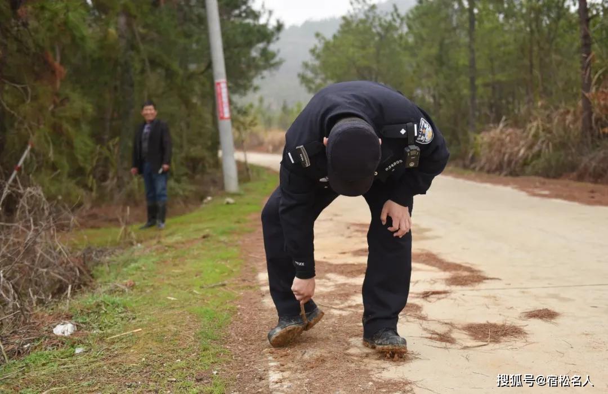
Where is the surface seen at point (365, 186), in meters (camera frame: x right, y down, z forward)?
(0.28, -0.05, 2.97)

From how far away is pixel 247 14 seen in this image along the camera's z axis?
18.5 metres

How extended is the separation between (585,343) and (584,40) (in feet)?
34.9

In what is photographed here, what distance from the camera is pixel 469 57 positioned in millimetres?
18828

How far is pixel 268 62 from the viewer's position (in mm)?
20312

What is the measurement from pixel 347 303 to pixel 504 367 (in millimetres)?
1596

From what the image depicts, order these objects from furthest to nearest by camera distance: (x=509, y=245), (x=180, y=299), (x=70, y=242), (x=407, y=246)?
(x=70, y=242), (x=509, y=245), (x=180, y=299), (x=407, y=246)

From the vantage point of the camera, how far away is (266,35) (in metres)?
17.1

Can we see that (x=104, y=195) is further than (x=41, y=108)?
Yes

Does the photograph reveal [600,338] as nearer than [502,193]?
Yes

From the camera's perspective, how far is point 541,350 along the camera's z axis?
345cm

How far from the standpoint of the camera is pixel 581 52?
12.9m

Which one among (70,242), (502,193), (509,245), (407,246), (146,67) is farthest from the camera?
(146,67)

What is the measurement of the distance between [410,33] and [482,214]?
49.2 ft

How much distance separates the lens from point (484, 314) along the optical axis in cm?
418

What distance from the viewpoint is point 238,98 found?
30.0m

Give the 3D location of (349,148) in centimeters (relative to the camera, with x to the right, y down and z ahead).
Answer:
(20, -21, 282)

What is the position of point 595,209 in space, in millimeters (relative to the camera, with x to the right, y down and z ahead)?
(3809, 158, 8492)

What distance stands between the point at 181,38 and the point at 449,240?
9972 mm

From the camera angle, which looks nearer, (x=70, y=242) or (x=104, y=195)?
(x=70, y=242)

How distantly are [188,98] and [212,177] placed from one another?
260 cm

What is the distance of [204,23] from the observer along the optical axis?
17.1 meters

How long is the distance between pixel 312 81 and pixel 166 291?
27.1 m
